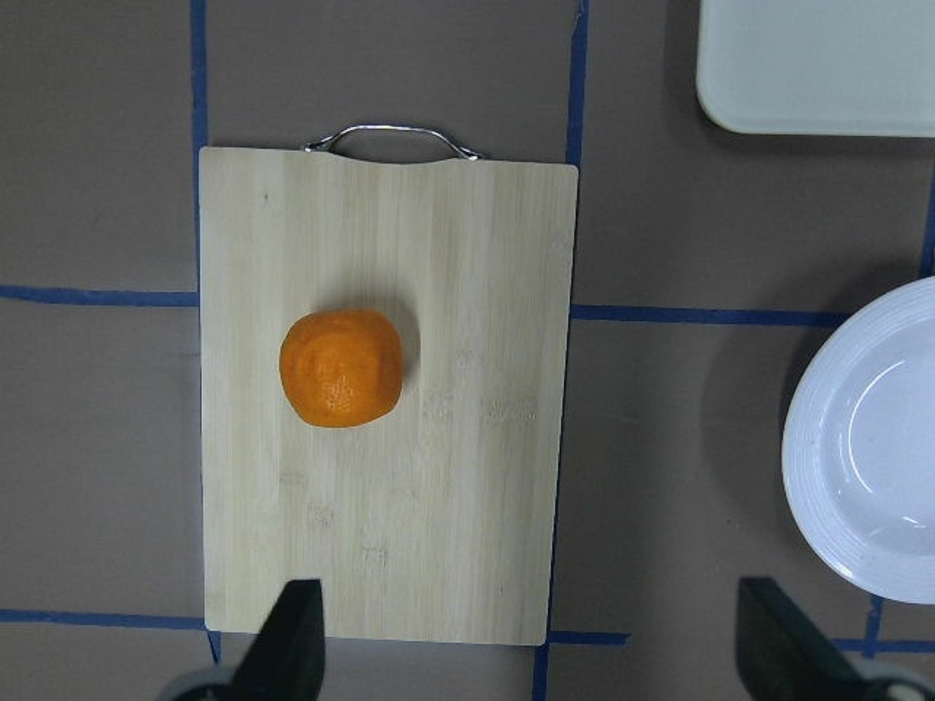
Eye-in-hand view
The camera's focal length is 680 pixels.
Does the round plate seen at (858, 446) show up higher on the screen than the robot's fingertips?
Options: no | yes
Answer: yes
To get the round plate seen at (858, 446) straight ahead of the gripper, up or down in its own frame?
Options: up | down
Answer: down
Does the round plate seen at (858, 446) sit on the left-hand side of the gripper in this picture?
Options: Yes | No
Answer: No
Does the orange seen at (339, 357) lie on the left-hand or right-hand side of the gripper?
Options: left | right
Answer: left
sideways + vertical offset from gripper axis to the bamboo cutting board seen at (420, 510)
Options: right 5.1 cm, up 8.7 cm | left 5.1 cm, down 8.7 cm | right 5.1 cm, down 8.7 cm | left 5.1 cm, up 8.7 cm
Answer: left 5.1 cm, down 8.7 cm
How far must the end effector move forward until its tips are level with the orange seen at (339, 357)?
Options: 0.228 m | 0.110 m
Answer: 0.228 m
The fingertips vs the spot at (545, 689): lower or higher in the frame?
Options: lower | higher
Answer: higher
